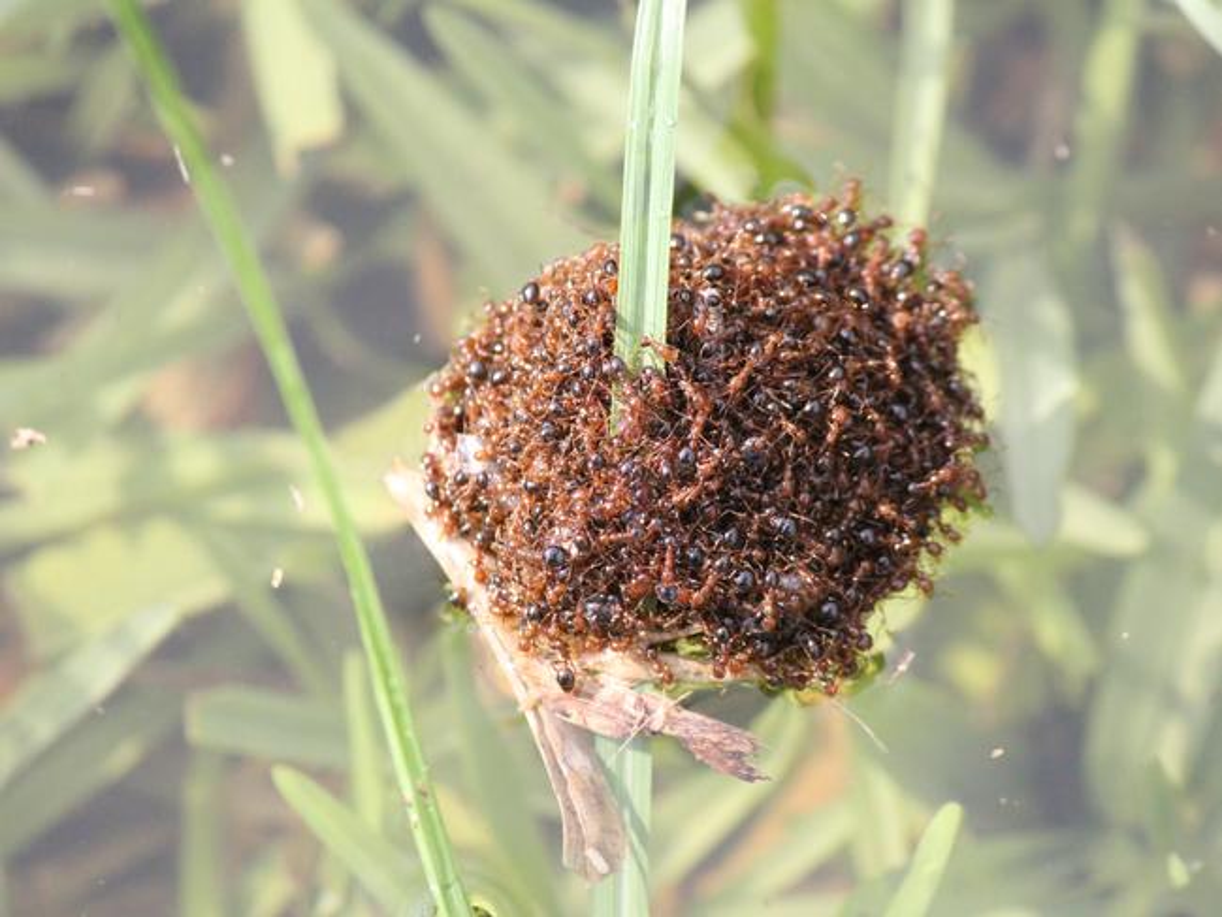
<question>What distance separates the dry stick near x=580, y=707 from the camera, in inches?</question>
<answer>7.9 in</answer>
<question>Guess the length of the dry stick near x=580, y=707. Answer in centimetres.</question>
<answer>5.0 cm</answer>
